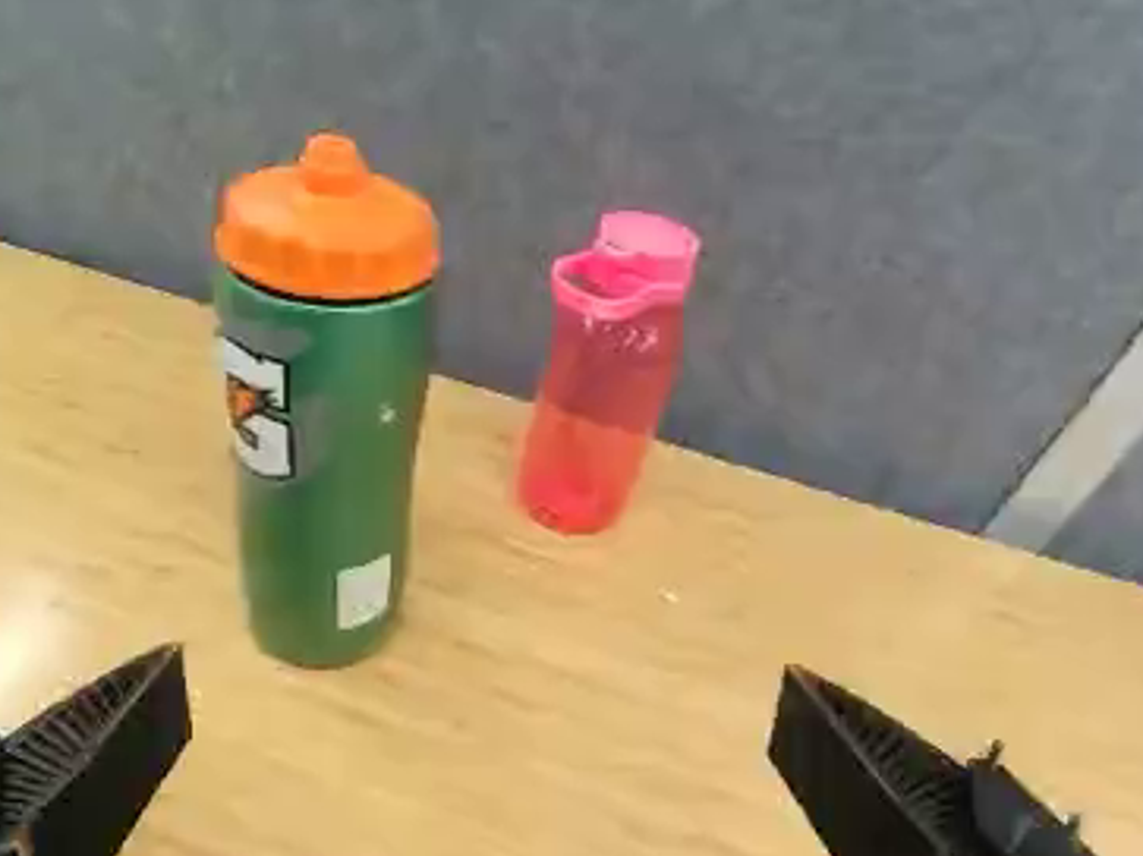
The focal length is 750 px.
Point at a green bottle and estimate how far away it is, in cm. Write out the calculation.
Pixel: (332, 429)
Opposite edges: (225, 401), (423, 401)
Size in the image = 423 − 225 = 198 px
True size ≈ 7.0 cm
Depth = focal length × true size ÷ size in the image = 750 × 7.0 ÷ 198 = 26.5 cm
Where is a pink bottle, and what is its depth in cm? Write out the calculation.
Pixel: (606, 379)
Opposite edges: (579, 533), (633, 213)
Size in the image = √((633 − 579)² + (533 − 213)²) = 325 px
True size ≈ 17.6 cm
Depth = focal length × true size ÷ size in the image = 750 × 17.6 ÷ 325 = 40.6 cm
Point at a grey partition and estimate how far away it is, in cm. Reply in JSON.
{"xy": [514, 4], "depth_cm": 42.0}
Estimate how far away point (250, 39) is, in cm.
47.3
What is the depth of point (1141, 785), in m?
0.373
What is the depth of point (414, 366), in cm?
26.1
